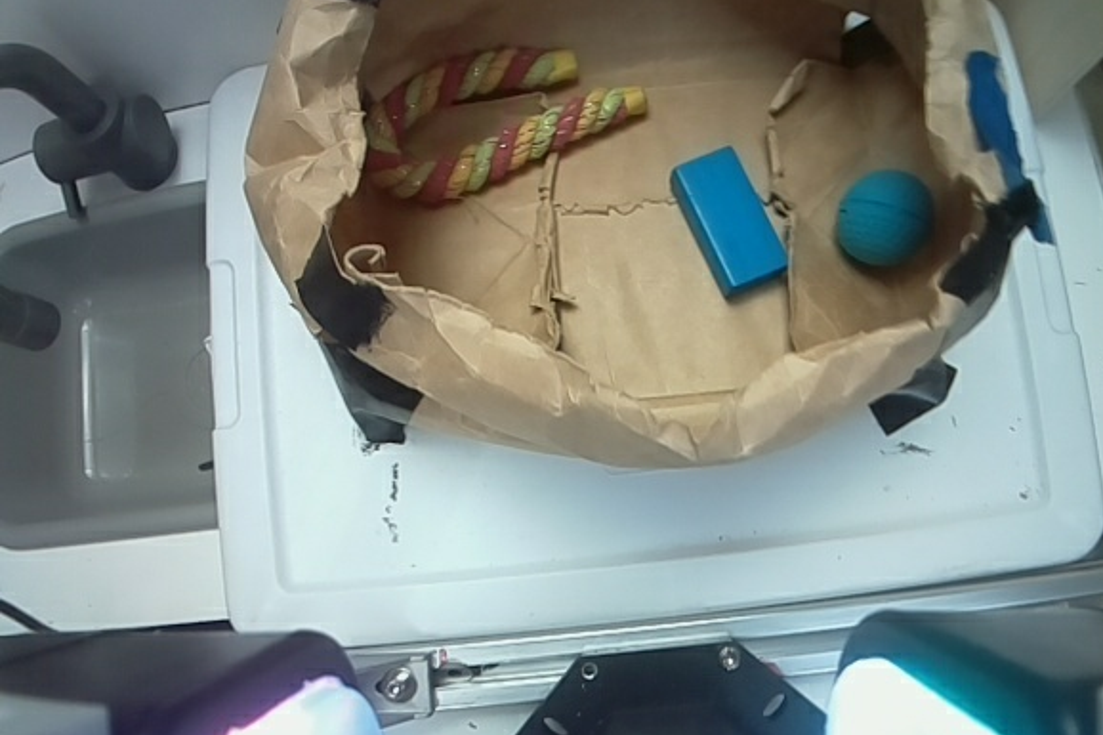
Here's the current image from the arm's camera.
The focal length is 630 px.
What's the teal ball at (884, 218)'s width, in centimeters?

~3.8 cm

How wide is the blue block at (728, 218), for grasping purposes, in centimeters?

~3.3 cm

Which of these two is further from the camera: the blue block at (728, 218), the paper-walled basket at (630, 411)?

The blue block

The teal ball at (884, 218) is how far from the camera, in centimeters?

~25.4 cm

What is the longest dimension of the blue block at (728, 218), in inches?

~2.5 in

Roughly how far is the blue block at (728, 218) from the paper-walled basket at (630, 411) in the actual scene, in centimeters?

~15.8 cm

